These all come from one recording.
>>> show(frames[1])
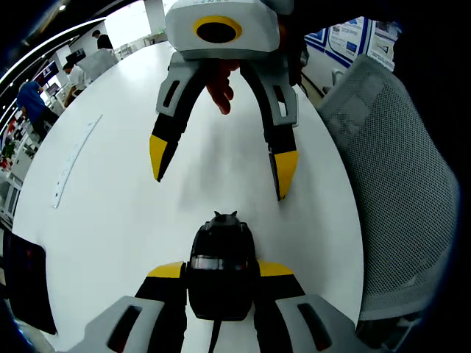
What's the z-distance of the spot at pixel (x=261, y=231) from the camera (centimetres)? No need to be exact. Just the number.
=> 17
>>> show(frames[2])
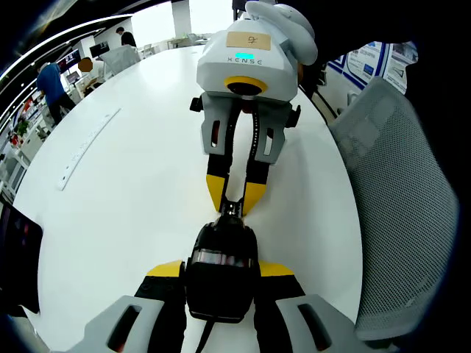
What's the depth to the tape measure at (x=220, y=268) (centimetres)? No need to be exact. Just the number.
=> 8
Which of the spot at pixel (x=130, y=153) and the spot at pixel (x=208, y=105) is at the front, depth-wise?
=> spot at pixel (x=208, y=105)
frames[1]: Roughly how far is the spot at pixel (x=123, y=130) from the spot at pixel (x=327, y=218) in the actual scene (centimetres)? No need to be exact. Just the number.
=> 42
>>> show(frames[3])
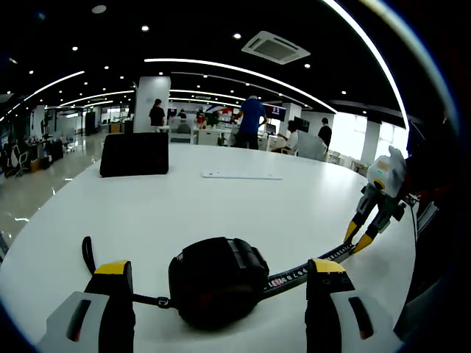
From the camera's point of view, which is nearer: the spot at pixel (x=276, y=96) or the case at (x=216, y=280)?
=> case at (x=216, y=280)
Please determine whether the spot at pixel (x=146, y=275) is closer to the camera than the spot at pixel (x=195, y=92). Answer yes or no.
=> yes
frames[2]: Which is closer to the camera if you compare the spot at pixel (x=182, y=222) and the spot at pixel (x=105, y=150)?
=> spot at pixel (x=182, y=222)
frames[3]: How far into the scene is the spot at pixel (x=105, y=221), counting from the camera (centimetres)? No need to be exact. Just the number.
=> 21
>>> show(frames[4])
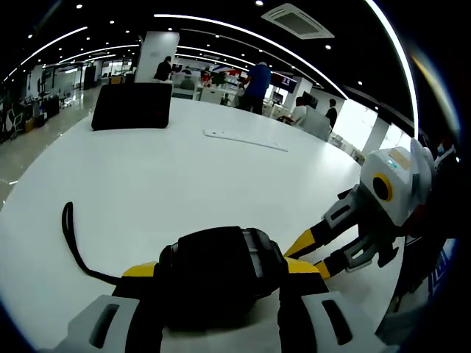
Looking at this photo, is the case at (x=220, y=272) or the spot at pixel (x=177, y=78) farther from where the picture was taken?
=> spot at pixel (x=177, y=78)
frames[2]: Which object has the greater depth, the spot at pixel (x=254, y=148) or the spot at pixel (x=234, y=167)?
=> spot at pixel (x=234, y=167)
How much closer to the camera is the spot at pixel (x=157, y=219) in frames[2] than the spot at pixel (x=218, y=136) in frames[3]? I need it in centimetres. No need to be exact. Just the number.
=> 321
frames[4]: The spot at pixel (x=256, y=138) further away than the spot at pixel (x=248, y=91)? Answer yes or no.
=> no
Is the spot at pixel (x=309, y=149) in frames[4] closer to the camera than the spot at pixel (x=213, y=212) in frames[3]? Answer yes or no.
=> no
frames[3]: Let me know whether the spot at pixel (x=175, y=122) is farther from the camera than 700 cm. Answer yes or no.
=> no
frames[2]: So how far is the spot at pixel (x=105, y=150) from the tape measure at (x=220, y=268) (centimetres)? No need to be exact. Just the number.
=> 35
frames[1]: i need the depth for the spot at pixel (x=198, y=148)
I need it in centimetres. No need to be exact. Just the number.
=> 24
